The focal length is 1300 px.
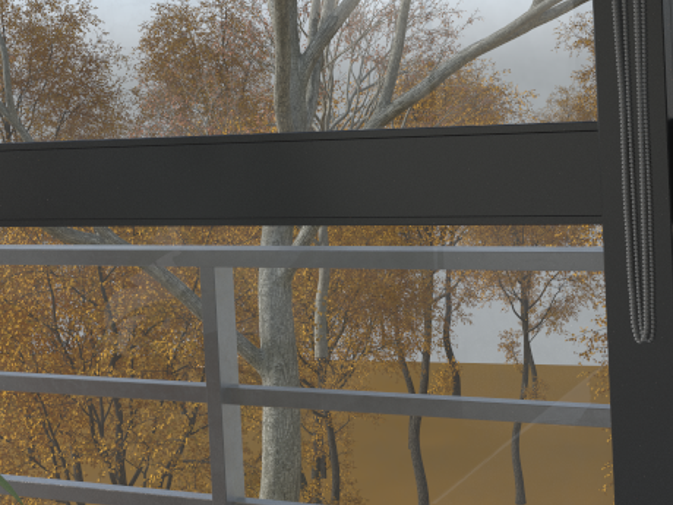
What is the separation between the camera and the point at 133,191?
1.39 metres

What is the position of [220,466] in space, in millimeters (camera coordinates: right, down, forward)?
(-426, 782, 4900)

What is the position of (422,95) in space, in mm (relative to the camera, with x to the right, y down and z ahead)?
(826, -1510, 12428)

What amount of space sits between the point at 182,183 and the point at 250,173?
84 mm

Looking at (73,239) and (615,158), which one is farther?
(73,239)

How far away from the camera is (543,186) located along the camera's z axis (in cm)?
118

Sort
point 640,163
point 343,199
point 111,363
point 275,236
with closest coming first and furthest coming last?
point 640,163 → point 343,199 → point 275,236 → point 111,363

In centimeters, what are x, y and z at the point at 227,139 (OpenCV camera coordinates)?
(-11, -12, 133)

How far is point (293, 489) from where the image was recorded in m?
14.2

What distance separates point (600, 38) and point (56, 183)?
0.63 meters

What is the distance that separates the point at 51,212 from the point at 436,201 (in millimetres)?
457

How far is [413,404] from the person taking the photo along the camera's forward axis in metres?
4.73

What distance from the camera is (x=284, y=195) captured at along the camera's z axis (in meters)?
1.31

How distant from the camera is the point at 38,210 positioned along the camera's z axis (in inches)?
57.0

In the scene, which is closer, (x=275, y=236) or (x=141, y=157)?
(x=141, y=157)

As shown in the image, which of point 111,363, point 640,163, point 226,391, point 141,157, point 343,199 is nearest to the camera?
point 640,163

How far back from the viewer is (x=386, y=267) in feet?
16.4

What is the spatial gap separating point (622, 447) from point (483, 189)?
263mm

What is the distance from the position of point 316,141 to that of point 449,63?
1197cm

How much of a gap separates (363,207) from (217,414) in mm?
3844

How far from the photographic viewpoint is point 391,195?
4.11ft

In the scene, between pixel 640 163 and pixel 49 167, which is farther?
pixel 49 167

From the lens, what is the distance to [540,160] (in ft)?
3.87
